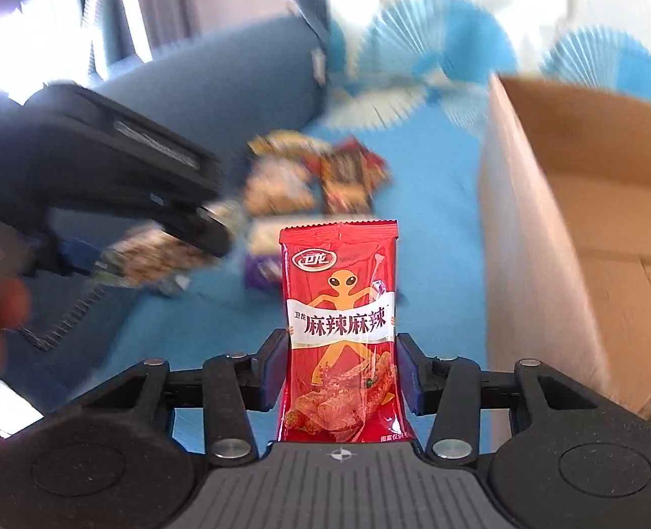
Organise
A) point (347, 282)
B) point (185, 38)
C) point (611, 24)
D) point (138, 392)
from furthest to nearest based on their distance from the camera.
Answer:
point (185, 38) → point (611, 24) → point (347, 282) → point (138, 392)

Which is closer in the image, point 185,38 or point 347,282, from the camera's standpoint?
point 347,282

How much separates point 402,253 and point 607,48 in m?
0.516

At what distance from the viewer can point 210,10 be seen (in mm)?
808

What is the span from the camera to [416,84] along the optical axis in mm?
539

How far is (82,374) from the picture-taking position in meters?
0.231

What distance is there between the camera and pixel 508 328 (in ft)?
0.588

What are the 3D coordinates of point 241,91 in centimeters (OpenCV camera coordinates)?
(-9.8, -19.6, 39.0)

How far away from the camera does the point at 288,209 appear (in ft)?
1.158

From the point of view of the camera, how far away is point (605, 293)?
22.7 cm

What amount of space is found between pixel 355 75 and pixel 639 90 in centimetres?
50.3

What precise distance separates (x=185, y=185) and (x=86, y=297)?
20.2 centimetres

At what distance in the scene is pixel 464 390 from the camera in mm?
77

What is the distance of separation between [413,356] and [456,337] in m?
0.163

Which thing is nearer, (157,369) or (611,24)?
(157,369)

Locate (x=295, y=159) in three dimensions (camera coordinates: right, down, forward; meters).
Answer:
(-0.035, -0.122, 0.425)

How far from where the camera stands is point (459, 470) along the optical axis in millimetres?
51
